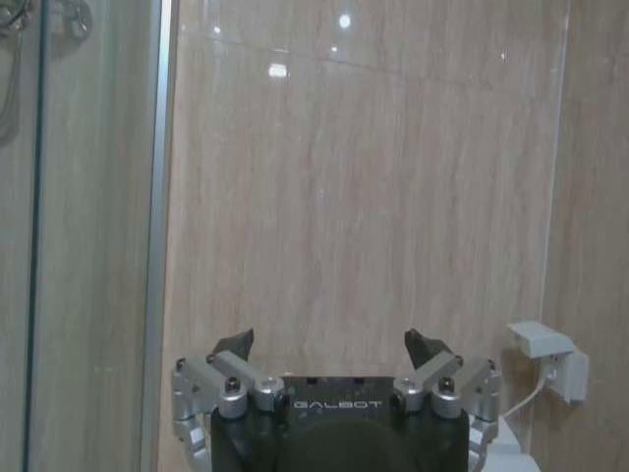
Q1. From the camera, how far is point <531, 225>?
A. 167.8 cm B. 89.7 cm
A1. B

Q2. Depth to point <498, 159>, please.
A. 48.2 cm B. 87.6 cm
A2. B

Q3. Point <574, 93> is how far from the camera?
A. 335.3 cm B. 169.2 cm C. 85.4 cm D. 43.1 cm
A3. C

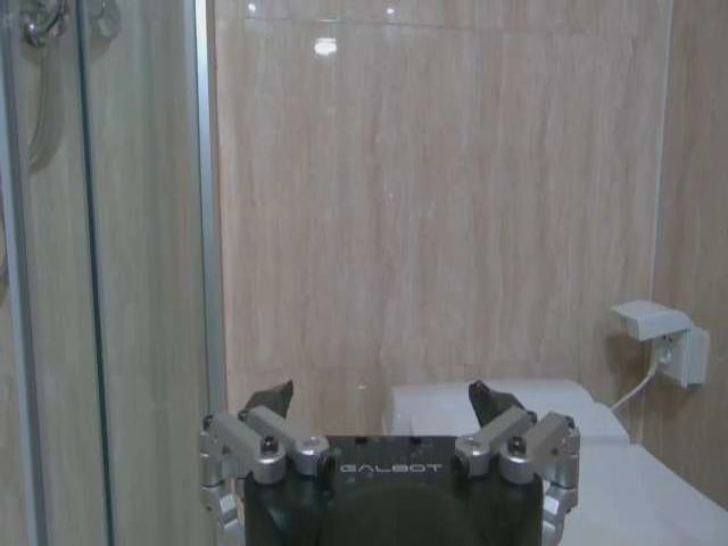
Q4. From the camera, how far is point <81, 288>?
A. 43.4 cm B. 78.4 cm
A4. B

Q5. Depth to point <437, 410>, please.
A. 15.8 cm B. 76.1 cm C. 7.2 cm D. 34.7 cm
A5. B

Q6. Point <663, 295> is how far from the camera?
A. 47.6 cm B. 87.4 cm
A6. B

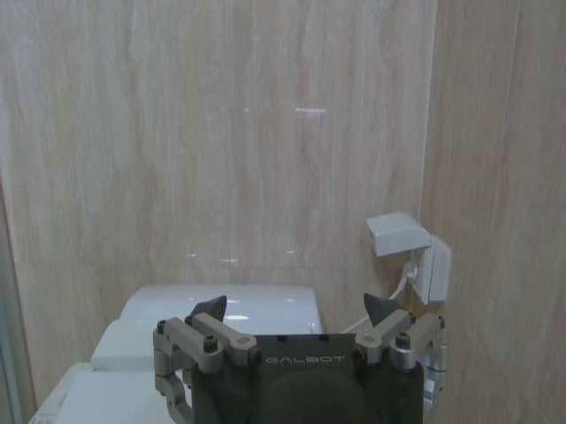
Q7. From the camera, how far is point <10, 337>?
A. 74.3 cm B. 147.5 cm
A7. A

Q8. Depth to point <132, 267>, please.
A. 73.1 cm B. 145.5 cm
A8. A

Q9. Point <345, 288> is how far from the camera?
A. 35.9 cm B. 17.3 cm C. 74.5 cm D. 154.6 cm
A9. C

